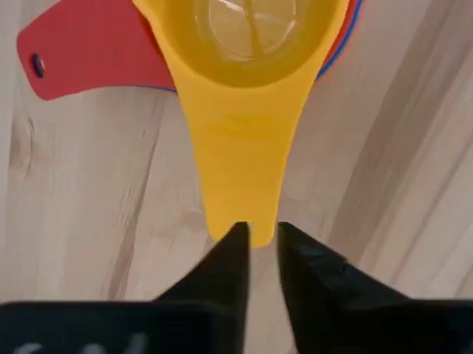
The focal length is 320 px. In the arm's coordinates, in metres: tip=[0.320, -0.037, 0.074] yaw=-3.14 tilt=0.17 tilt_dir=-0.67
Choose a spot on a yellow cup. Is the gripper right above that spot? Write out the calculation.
Yellow cup: pixel (220, 38)
Spot straight below the gripper: (266, 224)
Offset right in the image ≈ -0.019 m
Offset up in the image ≈ 0.065 m
Image right, in the arm's axes = (cos(yaw), sin(yaw)) = (cos(-3.14), sin(-3.14)) = (-1.000, -0.002)
Image up, in the arm's axes = (-sin(yaw), cos(yaw)) = (0.002, -1.000)
Move = offset right × image right + offset up × image up = -0.019 × (-1.000, -0.002) + 0.065 × (0.002, -1.000) = (0.019, -0.065) m
Goal = tip + move = (0.320, -0.037) + (0.019, -0.065) = (0.339, -0.102) m
Distance to move = √(0.019² + (-0.065)²) = 0.068 m
Lined up (within 0.02 m)? 0.068 ≥ 0.02, so no
